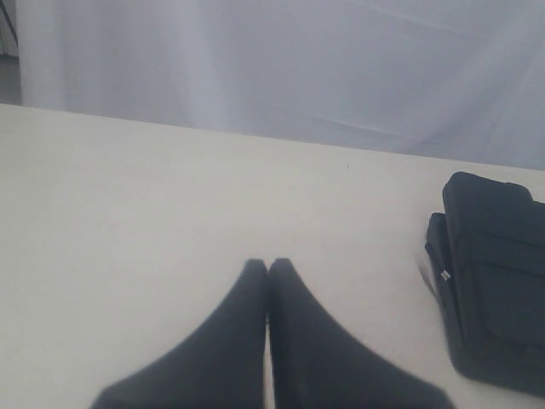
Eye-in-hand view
point (116,65) distance from lens (centimetres): 94.2
the black toolbox z-depth (centimetres): 35.1
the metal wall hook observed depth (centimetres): No metal wall hook in this image
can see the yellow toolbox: False
distance between point (74,356) and point (521,71) (centimetres): 111.1
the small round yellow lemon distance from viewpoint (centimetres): No small round yellow lemon in view
